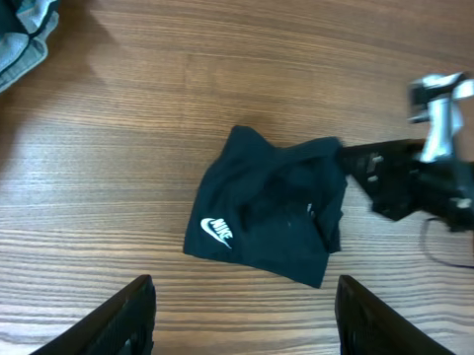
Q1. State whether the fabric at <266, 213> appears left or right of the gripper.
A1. right

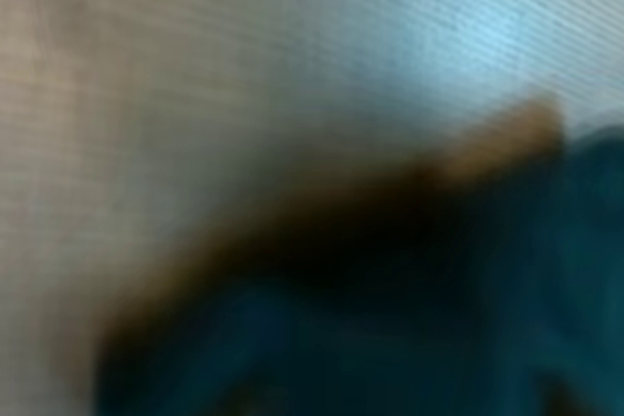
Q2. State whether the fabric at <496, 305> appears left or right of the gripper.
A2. right

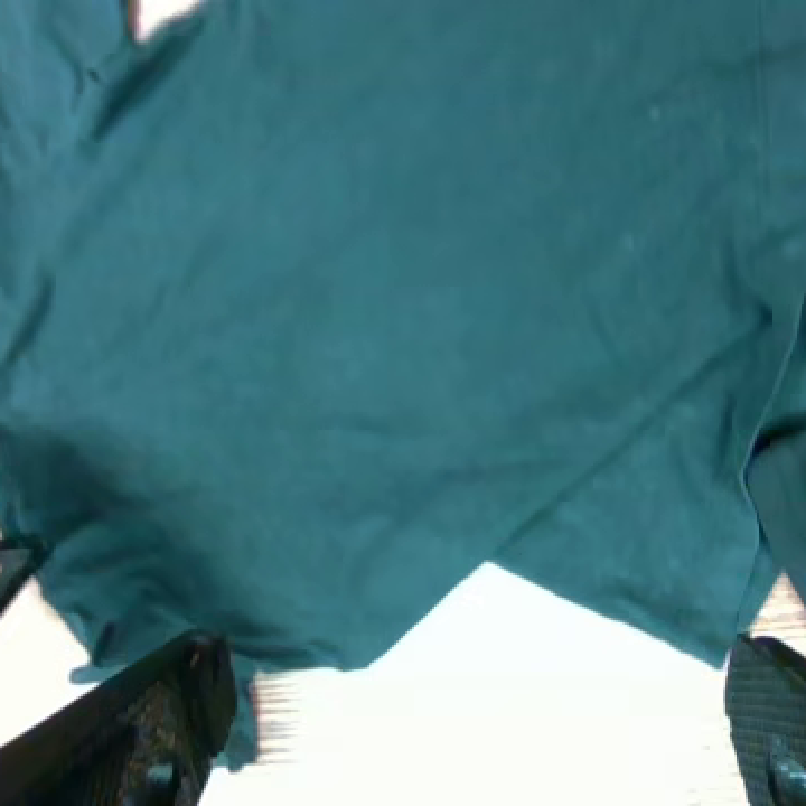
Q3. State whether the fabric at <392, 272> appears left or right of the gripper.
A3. left

